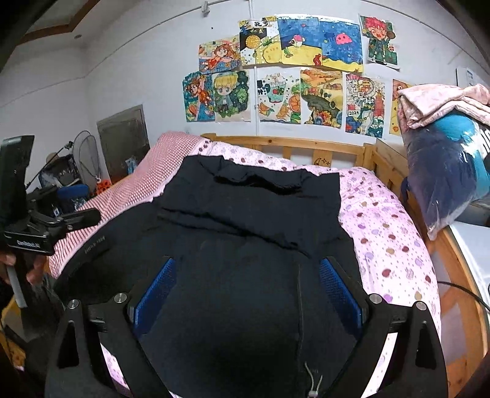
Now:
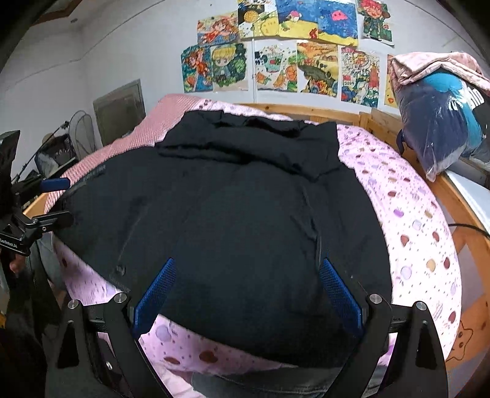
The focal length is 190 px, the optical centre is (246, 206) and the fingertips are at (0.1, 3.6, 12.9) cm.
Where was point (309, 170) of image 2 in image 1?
[306, 246]
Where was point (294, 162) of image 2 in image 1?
[292, 241]
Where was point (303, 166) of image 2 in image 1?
[301, 243]
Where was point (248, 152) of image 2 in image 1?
[246, 228]
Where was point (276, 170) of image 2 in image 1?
[273, 250]
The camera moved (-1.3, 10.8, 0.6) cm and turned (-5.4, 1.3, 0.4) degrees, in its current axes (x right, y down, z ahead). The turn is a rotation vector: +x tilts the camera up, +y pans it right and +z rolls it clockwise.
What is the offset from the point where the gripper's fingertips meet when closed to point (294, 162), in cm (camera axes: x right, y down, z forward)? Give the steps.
Match in image 1: (292, 241)
Lens distortion: small
Corrected for the turn = (292, 241) rotated by (5.4, -1.3, -0.4) degrees = (287, 222)
Disparity in y = 222 − 162 = 60 px
Pixels from centre = 222 − 206 = 16 px
Depth = (focal length × move down − pixels from centre × move ahead) / disparity = (190 × 10.8 − 16 × 0.6) / 60 = (2052 − 9.6) / 60 = 2042.4 / 60 = 34.0 cm
Right of the camera ≈ 9.0 cm
Down from the camera ≈ -8.1 cm
Offset = (right, down, depth) − fingertips = (9.0, -8.1, 34.0) − (0.1, 3.6, 12.9) = (8.9, -11.7, 21.1) cm
Between the fingers? no
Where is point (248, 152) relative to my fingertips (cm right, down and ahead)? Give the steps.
Match in image 1: (246, 228)
Lens distortion: small
Corrected for the turn = (246, 228) rotated by (5.4, -1.3, -0.4) degrees = (242, 210)
Disparity in y = 210 − 152 = 58 px
Pixels from centre = 210 − 206 = 4 px
Depth = (focal length × move down − pixels from centre × move ahead) / disparity = (190 × 10.8 − 4 × 0.6) / 58 = (2052 − 2.4) / 58 = 2049.6 / 58 = 35.3 cm
Right of the camera = (x − centre x) × depth / focal length = (248 − 246) × 35.3 / 190 = 0.4 cm
Down from the camera = (y − centre y) × depth / focal length = (152 − 206) × 35.3 / 190 = -10.0 cm
Offset = (right, down, depth) − fingertips = (0.4, -10.0, 35.3) − (0.1, 3.6, 12.9) = (0.3, -13.6, 22.4) cm
Between the fingers? no
